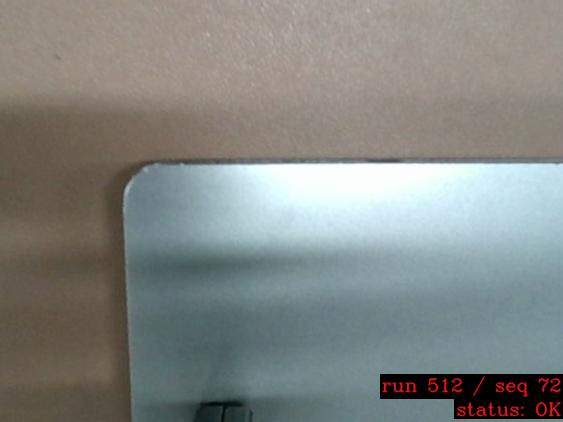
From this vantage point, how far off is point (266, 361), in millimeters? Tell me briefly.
161 millimetres from the camera.
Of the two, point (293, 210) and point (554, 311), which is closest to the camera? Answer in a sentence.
It's point (293, 210).
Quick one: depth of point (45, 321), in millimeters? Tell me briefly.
Looks like 150 millimetres.
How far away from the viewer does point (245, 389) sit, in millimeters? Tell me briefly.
161 millimetres or so.
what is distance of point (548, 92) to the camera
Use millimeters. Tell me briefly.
Estimated at 168 millimetres.
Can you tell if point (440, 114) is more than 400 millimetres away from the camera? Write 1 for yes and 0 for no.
0
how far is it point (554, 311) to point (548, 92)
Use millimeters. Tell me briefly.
~67 millimetres
